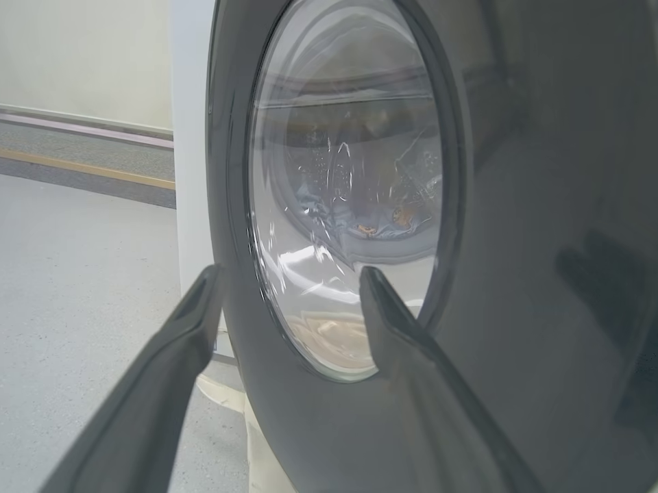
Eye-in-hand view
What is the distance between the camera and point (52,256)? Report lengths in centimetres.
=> 89 centimetres
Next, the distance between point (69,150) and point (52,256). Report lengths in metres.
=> 0.53 metres
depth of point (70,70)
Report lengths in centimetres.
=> 112 centimetres
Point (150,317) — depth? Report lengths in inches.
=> 30 inches
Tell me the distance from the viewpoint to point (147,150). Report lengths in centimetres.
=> 125 centimetres
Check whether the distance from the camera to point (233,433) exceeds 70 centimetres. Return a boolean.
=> False
